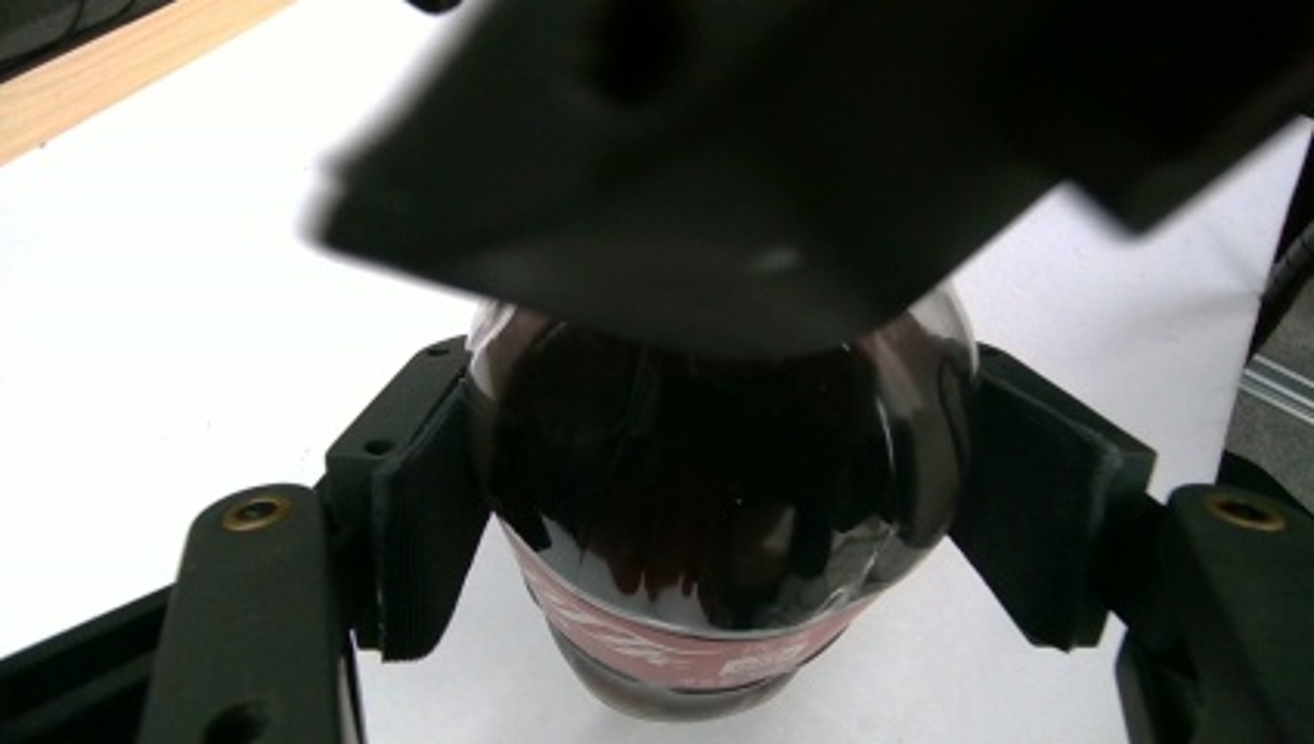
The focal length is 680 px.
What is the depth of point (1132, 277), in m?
0.29
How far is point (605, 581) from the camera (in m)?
0.08
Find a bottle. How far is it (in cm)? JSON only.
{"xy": [723, 491], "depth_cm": 7.5}
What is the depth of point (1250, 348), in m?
0.28
